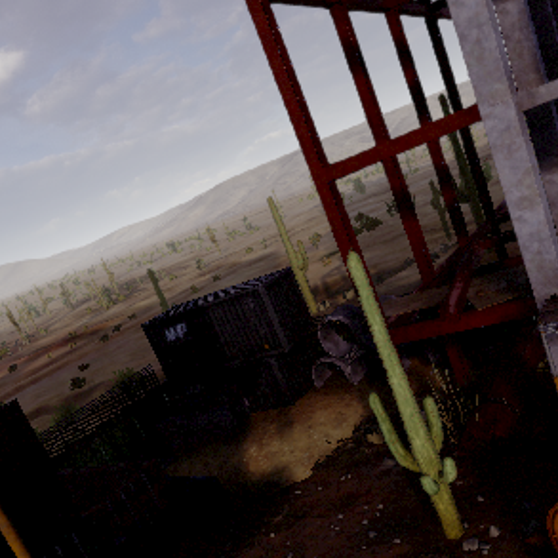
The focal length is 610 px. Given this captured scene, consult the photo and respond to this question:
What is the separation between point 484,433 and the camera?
14308 mm

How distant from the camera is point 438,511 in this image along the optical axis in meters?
11.9

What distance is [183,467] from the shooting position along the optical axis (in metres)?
21.5

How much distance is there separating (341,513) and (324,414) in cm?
609

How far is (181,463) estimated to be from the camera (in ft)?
72.1

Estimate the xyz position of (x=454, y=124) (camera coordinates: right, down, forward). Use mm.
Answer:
(3419, -2865, 12078)

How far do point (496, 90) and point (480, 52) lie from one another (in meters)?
0.71

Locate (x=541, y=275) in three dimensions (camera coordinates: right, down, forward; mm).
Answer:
(5233, -6, 11894)

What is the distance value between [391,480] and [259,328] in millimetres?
8768

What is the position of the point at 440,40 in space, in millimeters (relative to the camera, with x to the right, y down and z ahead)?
(6061, -8528, 23559)

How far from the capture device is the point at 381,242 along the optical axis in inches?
3124

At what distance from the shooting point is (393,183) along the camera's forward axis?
56.6ft

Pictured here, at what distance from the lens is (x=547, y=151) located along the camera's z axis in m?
14.9

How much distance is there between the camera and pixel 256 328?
2264cm

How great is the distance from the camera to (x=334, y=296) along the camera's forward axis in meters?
55.4
